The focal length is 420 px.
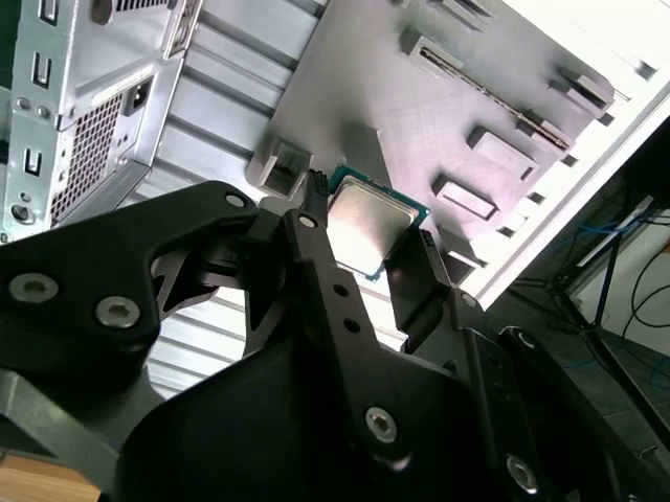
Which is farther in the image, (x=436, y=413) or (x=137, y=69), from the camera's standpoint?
(x=137, y=69)

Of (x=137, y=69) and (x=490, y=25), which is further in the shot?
(x=490, y=25)

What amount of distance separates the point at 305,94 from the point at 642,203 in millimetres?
1108

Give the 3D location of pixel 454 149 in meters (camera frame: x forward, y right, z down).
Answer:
(0.332, 0.097, -0.080)

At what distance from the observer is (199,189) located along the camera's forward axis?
4.07 inches

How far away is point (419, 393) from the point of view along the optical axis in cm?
8.0

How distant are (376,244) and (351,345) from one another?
0.082 m

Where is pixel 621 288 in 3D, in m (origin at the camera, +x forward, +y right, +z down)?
(1.348, 0.945, 0.130)

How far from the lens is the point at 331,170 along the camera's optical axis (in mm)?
341

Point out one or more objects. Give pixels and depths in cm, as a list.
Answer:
- grey fixture plate [420,95]: 30.9 cm
- computer case [94,135]: 23.0 cm
- cpu [373,223]: 14.8 cm
- slatted metal bench [231,95]: 31.3 cm

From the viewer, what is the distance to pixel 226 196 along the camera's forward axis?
0.354 feet

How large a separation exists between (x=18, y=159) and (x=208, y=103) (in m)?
0.176

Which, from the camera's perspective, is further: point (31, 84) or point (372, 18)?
point (372, 18)

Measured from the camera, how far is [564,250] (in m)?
1.413

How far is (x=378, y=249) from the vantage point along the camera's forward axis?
0.155 meters

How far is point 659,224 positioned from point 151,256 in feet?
4.487

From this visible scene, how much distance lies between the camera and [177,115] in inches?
12.58

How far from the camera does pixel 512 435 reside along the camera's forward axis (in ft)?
0.245
